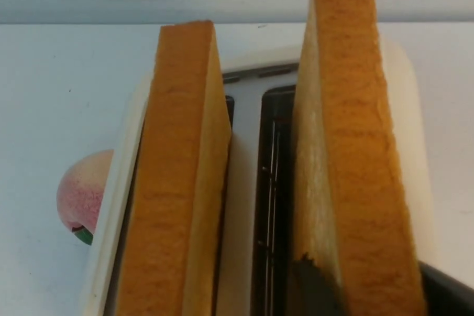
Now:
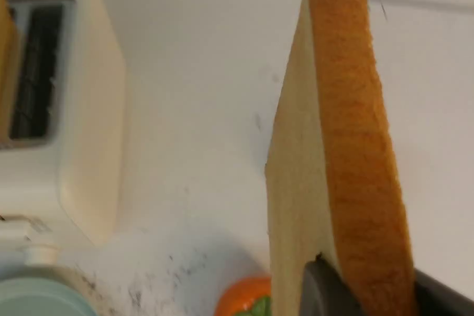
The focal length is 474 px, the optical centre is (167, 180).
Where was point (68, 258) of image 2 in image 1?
out of view
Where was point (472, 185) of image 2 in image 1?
out of view
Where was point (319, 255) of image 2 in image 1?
on the gripper
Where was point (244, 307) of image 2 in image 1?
out of view
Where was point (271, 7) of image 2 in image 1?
out of view
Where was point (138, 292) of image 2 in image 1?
out of view
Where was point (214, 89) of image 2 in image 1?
out of view
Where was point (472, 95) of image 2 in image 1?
out of view
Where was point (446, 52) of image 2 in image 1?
out of view
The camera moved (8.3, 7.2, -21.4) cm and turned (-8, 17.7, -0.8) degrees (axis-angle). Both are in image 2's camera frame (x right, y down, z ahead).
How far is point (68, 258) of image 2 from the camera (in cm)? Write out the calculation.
Same point in image 1: out of view, so can't triangulate
Estimated depth ≈ 50.3 cm
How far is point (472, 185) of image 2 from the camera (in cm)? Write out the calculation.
Same point in image 1: out of view, so can't triangulate
Estimated depth ≈ 48.5 cm
